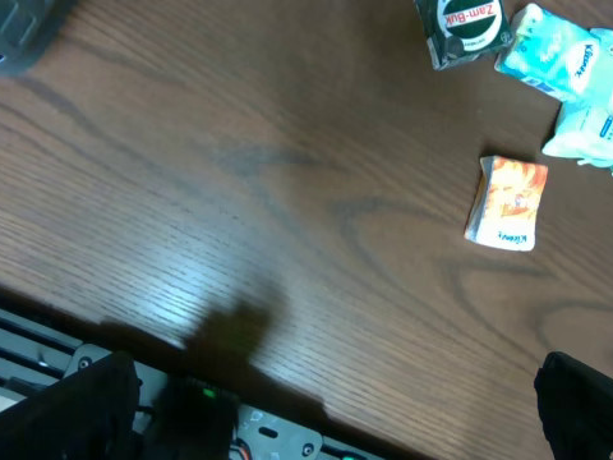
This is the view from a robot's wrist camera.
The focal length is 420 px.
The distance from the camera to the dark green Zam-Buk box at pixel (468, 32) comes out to 32.9 cm.
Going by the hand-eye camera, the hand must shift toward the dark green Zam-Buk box up.
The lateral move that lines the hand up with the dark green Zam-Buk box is 10.7 cm to the right.
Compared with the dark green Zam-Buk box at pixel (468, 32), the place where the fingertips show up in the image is lower.
